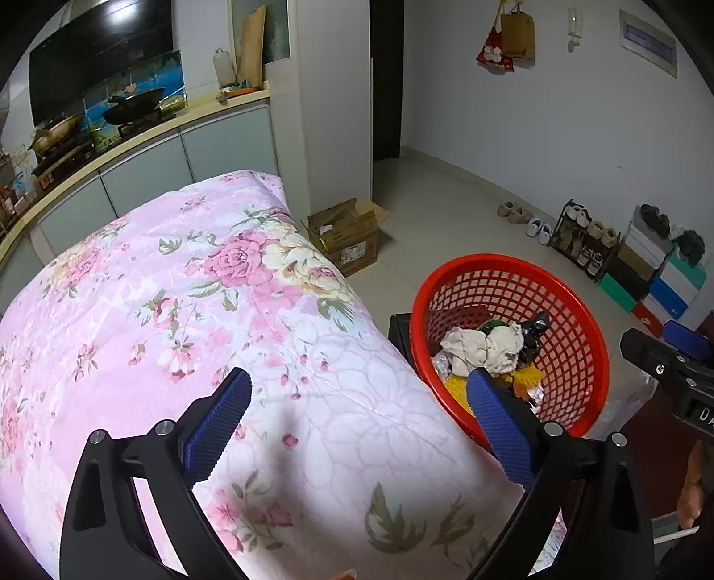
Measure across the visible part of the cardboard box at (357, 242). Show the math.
Real size ≈ 29.5 cm
Endpoints: (338, 204), (368, 264)
Apparent size = sqrt((368 - 338)^2 + (264 - 204)^2) = 67 px
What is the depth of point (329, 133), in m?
0.882
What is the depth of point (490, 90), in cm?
128.8
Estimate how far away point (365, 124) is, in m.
0.937
